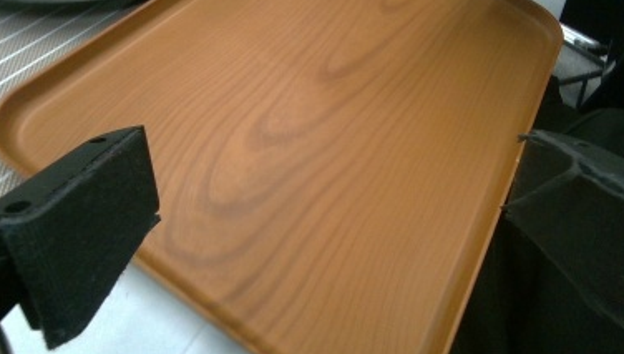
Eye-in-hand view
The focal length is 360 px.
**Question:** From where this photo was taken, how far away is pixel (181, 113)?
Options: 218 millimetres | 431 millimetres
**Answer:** 218 millimetres

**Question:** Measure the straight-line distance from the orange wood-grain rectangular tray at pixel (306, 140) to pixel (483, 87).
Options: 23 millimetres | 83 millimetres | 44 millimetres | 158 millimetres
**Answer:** 158 millimetres

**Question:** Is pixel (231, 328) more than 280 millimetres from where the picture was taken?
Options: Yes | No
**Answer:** No

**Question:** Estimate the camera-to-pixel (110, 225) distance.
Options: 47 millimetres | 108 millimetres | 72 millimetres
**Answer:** 72 millimetres

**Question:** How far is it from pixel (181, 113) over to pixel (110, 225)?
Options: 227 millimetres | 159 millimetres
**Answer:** 159 millimetres

